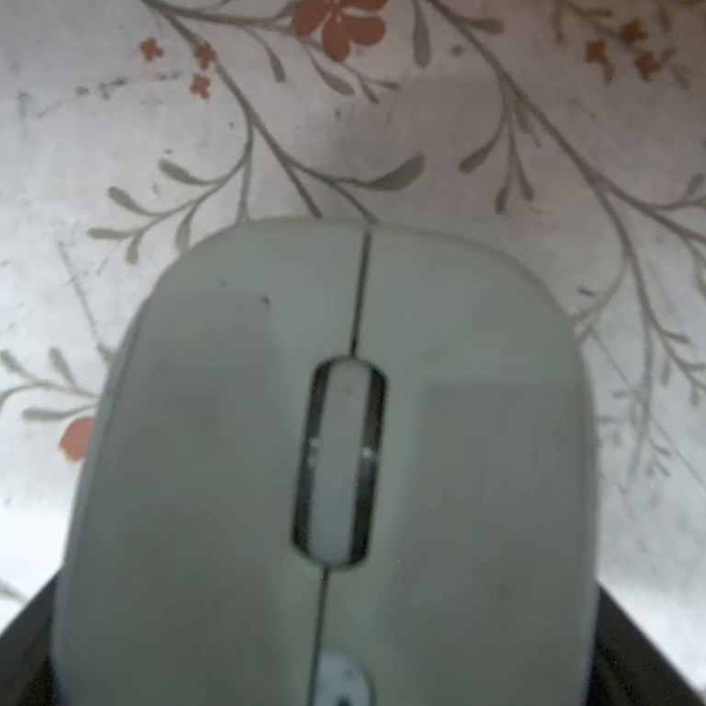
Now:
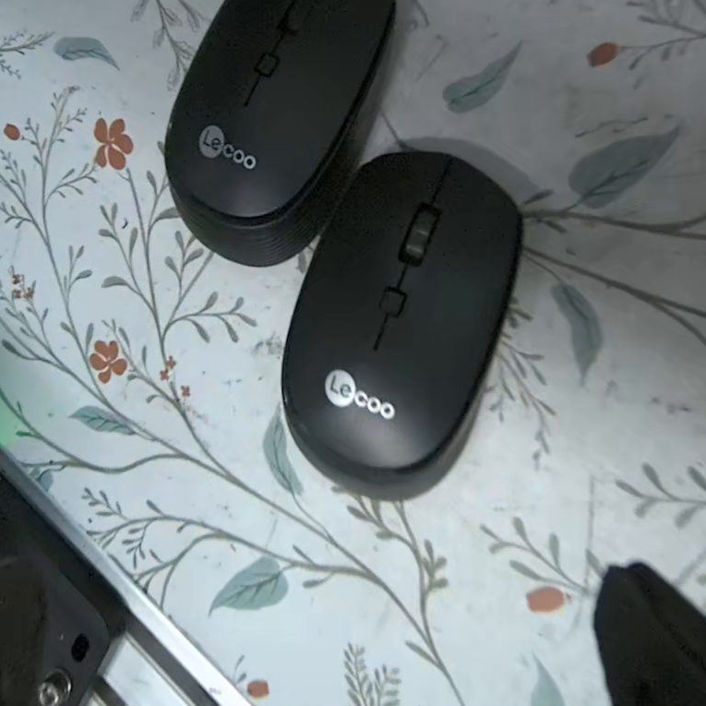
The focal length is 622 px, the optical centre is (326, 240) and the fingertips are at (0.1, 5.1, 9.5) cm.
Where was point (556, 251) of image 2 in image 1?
out of view
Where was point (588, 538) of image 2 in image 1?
[92, 328]
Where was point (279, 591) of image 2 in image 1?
out of view
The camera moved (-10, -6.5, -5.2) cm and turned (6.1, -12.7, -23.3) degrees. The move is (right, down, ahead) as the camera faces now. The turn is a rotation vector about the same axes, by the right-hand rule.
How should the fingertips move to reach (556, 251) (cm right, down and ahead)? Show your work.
Same point in image 1: out of view, so can't triangulate
Depth by eye ≈ 18.3 cm
Right of the camera = (x - centre x) * depth / focal length = (556 - 326) * 18.3 / 622 = 6.8 cm
Down from the camera = (y - centre y) * depth / focal length = (251 - 240) * 18.3 / 622 = 0.3 cm
Offset = (right, down, depth) - fingertips = (6.8, 0.3, 18.3) - (0.1, 5.1, 9.5) = (6.7, -4.8, 8.8) cm
Between the fingers? no
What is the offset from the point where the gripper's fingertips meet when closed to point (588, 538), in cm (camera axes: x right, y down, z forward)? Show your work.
Same point in image 1: (92, 328)
Lens distortion: small
Corrected for the turn = (92, 328) rotated by (-6.1, 12.7, 23.3) degrees = (207, 319)
Disparity in x = 207 - 588 = -381 px
Pixels from centre = 207 - 326 = -119 px
Depth = (focal length * move right - pixels from centre * move ahead) / disparity = (622 * (-10) - (-119) * (-5.2)) / (-381) = (-6220 - 618.8) / (-381) = -6838.8 / (-381) = 17.9 cm
Right of the camera ≈ 7.6 cm
Down from the camera ≈ 8.1 cm
Offset = (right, down, depth) - fingertips = (7.6, 8.1, 17.9) - (0.1, 5.1, 9.5) = (7.5, 3.0, 8.4) cm
Between the fingers? no
